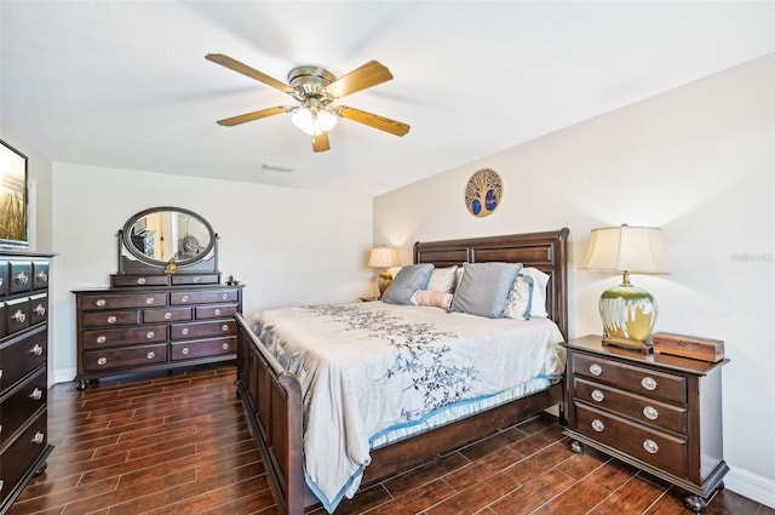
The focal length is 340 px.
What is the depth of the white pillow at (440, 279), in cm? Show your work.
Endpoints: (428, 282), (456, 282)
True size: about 28.8 cm
Size in the image = 456 - 428 = 28 px
Depth = focal length * true size / size in the image = 340 * 28.8 / 28 = 349.7 cm
